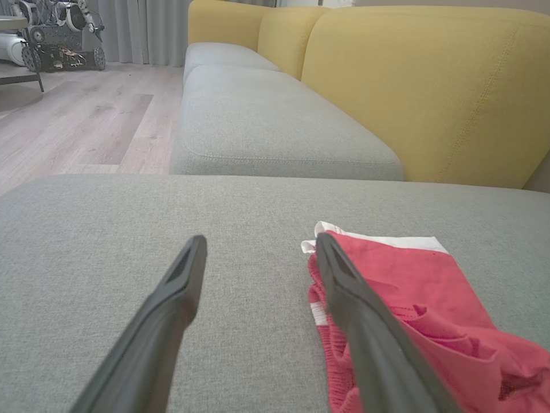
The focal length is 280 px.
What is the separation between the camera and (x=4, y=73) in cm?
221.9

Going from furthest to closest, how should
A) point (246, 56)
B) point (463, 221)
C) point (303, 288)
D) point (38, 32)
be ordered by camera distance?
1. point (38, 32)
2. point (246, 56)
3. point (463, 221)
4. point (303, 288)

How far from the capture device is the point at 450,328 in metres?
0.154

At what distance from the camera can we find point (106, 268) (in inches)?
9.68

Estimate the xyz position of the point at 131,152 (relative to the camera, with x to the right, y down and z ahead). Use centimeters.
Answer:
(-67.9, -25.7, 129.3)

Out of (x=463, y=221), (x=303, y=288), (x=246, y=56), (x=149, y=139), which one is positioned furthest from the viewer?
(x=246, y=56)

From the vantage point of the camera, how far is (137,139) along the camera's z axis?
4.673 feet

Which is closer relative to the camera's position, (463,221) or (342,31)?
(463,221)

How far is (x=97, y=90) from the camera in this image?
2.088m

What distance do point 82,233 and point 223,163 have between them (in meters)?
0.339

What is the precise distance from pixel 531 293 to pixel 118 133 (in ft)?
5.441

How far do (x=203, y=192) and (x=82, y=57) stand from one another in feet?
10.276

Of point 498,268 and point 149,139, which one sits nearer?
point 498,268

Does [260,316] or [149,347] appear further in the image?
[260,316]

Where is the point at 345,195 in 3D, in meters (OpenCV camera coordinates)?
(0.104, -0.016, 0.424)

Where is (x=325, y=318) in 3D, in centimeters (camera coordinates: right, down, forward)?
(4.1, 9.2, 22.7)

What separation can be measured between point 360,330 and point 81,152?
1491 mm

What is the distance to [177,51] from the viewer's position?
3.291 m

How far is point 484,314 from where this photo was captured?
231 mm

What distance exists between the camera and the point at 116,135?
142.6cm

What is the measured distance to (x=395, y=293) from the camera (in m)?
0.186

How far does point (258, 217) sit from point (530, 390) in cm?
26.5

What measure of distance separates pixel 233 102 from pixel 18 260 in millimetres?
683
